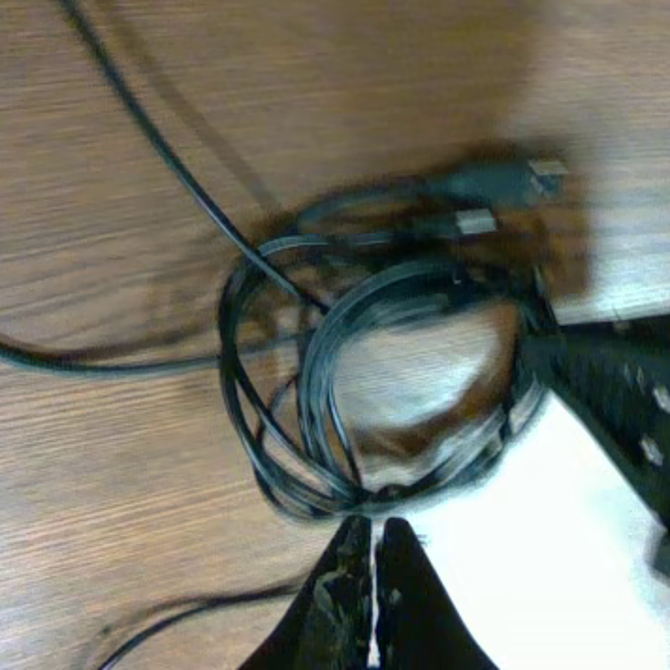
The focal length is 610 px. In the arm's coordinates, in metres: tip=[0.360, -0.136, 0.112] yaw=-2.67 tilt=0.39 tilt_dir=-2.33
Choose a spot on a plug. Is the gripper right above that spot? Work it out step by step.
Plug: at (514, 183)
Spot straight below the gripper: (255, 321)
Offset right in the picture ≈ 0.092 m
Offset up in the picture ≈ 0.044 m
Picture right, in the arm's axes = (cos(yaw), sin(yaw)) = (cos(-2.67), sin(-2.67)) = (-0.891, -0.454)
Picture up, in the arm's axes = (-sin(yaw), cos(yaw)) = (0.454, -0.891)
Move = offset right × picture right + offset up × picture up = 0.092 × (-0.891, -0.454) + 0.044 × (0.454, -0.891) = (-0.062, -0.081) m
New position = tip + move = (0.360, -0.136) + (-0.062, -0.081) = (0.298, -0.217) m
Length of the move = √((-0.062)² + (-0.081)²) = 0.102 m
Lined up (within 0.02 m)? 0.102 ≥ 0.02, so no
